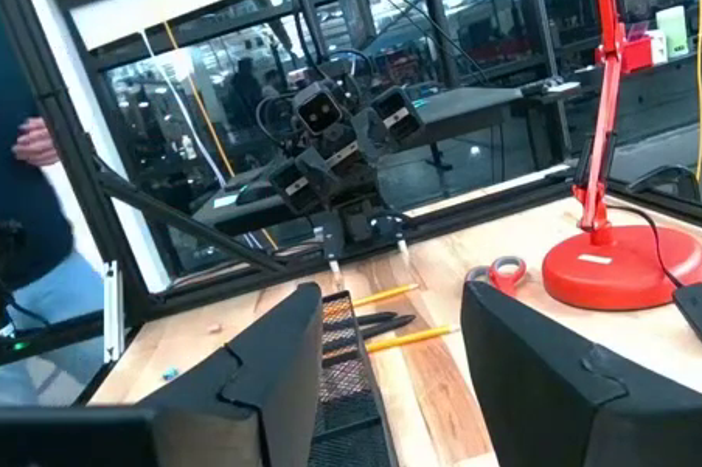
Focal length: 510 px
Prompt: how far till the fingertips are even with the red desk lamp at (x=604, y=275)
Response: 33 cm

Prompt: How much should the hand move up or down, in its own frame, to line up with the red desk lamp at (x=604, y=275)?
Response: down by 16 cm

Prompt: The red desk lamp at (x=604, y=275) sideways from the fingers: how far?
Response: right by 23 cm

